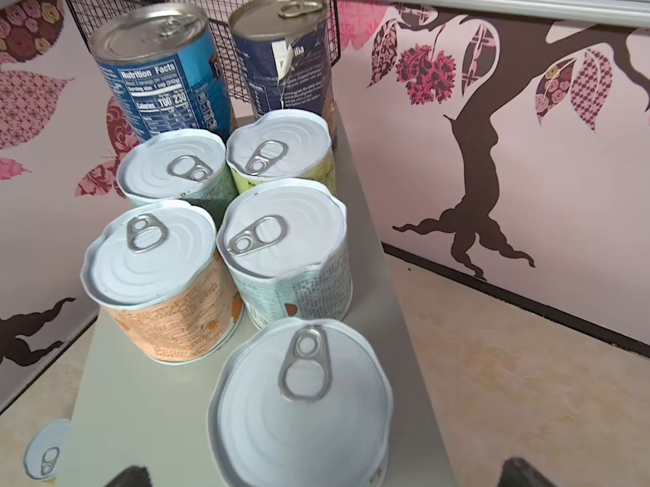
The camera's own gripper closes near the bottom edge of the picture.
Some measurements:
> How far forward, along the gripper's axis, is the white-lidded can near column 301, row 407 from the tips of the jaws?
0.046m
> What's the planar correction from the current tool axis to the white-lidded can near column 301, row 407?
0.008m left and 0.023m down
